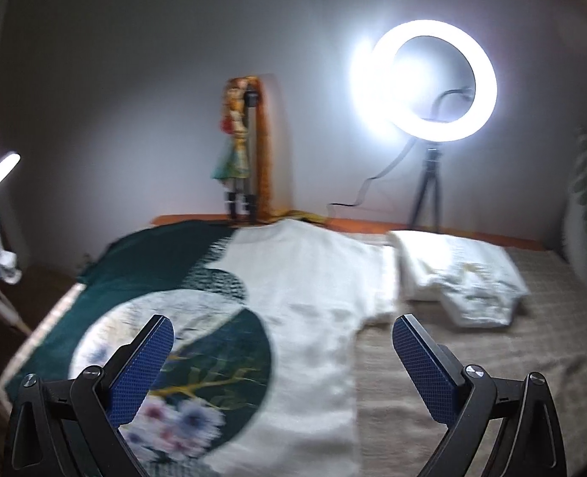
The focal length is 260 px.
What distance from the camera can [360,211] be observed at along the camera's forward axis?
613mm

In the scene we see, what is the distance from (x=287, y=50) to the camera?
45.2cm

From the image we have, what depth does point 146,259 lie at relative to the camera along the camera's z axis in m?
0.46

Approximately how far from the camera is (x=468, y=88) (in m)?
0.39

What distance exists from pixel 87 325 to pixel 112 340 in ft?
0.23

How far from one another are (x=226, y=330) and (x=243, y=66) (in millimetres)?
530

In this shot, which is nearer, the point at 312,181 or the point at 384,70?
the point at 384,70

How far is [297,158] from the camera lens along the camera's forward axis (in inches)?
22.52

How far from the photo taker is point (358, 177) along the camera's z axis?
572mm

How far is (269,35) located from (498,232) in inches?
30.65

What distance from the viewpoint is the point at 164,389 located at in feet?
0.77

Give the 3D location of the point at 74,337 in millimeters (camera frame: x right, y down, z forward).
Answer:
(-341, 155, 277)

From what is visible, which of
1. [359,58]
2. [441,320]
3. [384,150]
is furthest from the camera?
[384,150]

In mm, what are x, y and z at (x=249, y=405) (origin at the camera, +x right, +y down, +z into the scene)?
(-45, 175, 230)

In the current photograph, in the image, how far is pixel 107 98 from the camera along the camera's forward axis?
0.53 metres

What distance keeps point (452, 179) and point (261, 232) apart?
47.6cm
